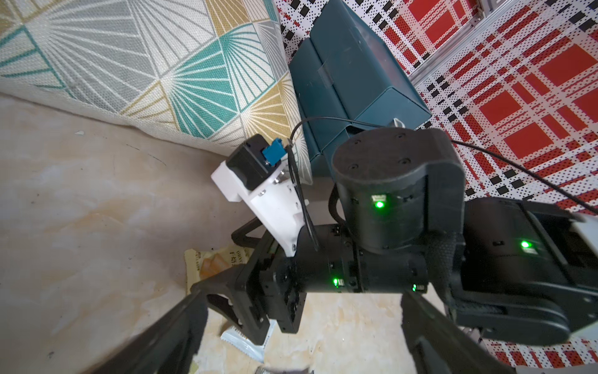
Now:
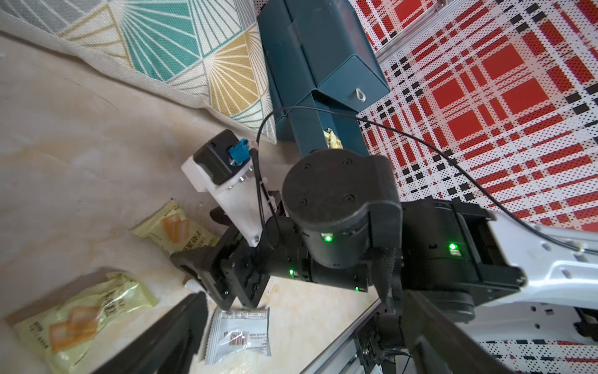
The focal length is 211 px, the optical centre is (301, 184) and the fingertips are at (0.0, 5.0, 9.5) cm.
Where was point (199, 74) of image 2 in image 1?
[237, 127]
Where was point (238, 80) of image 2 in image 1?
[273, 128]
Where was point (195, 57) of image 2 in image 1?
[233, 113]
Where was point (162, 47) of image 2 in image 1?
[204, 109]
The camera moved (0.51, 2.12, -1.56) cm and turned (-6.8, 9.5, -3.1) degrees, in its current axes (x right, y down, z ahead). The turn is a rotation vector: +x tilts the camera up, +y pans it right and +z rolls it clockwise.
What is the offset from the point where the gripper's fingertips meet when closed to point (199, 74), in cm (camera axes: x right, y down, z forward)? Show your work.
In image 1: (237, 127)
Lens distortion: small, but non-square pixels can throw off triangulation
Estimated depth ~ 23.7 cm
Right of the camera ~ -11.5 cm
Down from the camera ~ -11.7 cm
From the fingertips = (right, down, depth) - fingertips = (-11.5, -11.7, 23.7) - (0.0, 5.0, 9.5) = (-11.5, -16.7, 14.2) cm
Between the fingers? no
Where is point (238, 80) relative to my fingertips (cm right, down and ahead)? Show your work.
In image 1: (273, 128)
Lens distortion: small, but non-square pixels can throw off triangulation
Estimated depth ~ 26.6 cm
Right of the camera ~ -8.0 cm
Down from the camera ~ -12.3 cm
From the fingertips = (right, down, depth) - fingertips = (-8.0, -12.3, 26.6) - (0.0, 5.0, 9.5) = (-8.0, -17.3, 17.1) cm
Between the fingers? no
